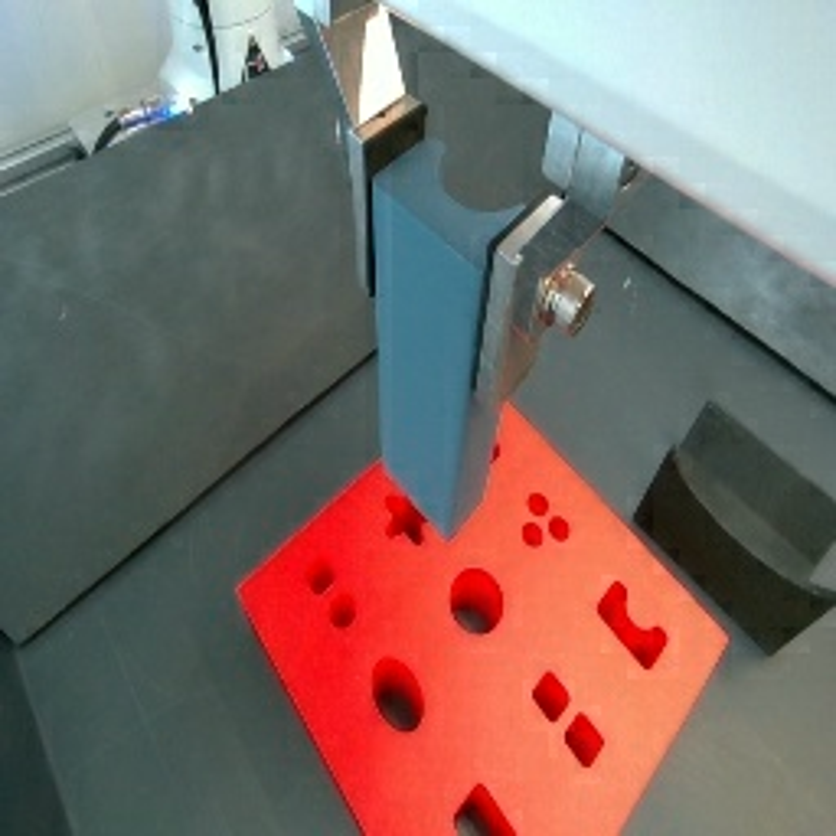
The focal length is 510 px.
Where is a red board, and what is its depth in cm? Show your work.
Location: (533, 667)
Edges: (340, 784), (629, 529)
Apparent size = √((629 − 340)² + (784 − 529)²) = 385 px
Real size ≈ 22.9 cm
Distance from the camera = focal length × real size / apparent size = 510 × 22.9 / 385 = 30.3 cm
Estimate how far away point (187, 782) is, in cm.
32.3
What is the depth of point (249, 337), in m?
0.430
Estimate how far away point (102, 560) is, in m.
0.377
